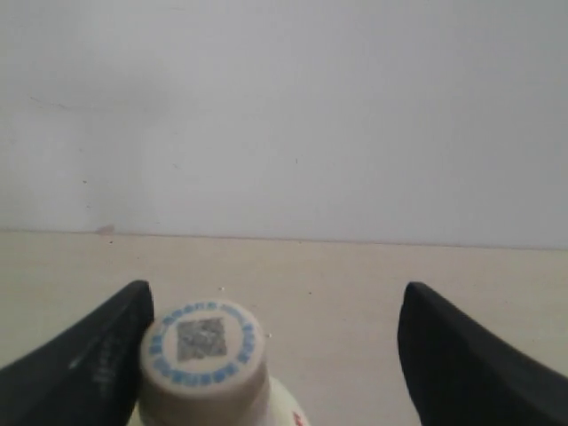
- For my depth test, please say which of pixel (209, 154) and pixel (383, 351) is the farther object. Reply in plain English.
- Pixel (209, 154) is the more distant one.
- How far is pixel (120, 34) located from pixel (148, 318) (cm)? Reply in plain English.
- roughly 34.0 cm
- Out of pixel (148, 318) and pixel (280, 266), which is closer in? Reply in plain English.
- The closer one is pixel (148, 318).
- how far apart pixel (280, 266) and pixel (82, 399)
In cm, please. Reply in plain English.
- Straight line: 38.2 cm.
- Which one is closer up, pixel (120, 34) or pixel (187, 205)? Reply in plain English.
- Pixel (120, 34) is nearer the lens.
